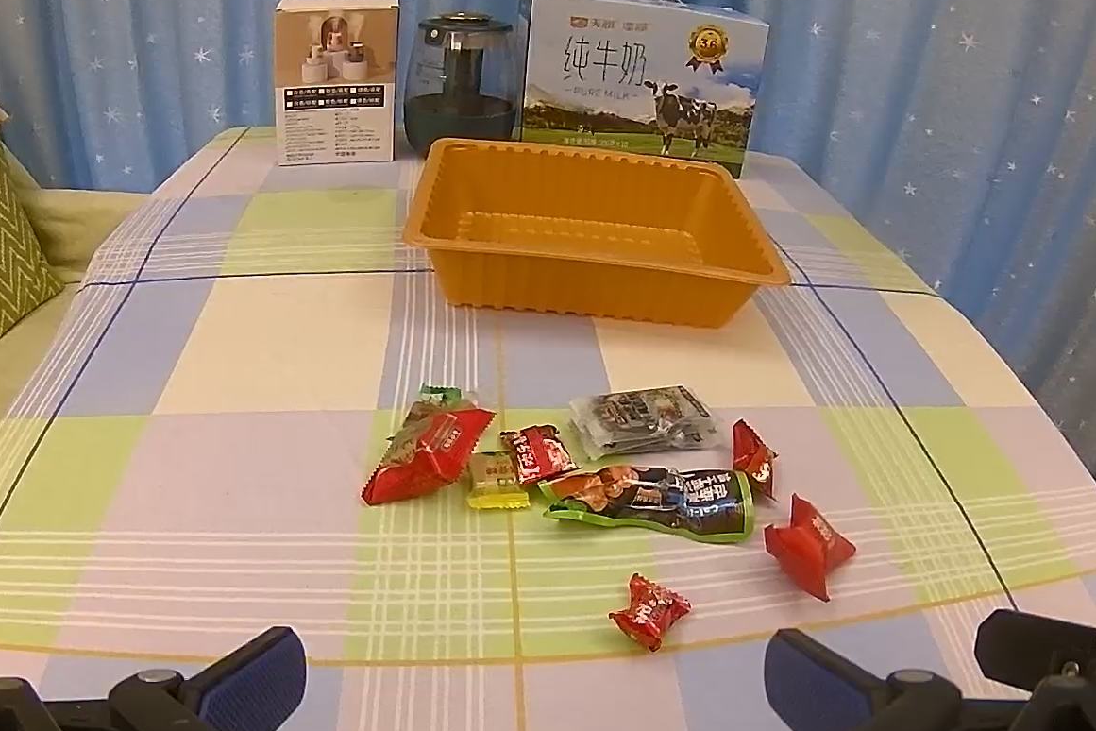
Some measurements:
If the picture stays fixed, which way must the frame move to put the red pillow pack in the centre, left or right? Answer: Right.
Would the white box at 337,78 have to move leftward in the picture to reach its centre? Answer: No.
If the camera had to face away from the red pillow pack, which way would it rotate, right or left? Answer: Left.
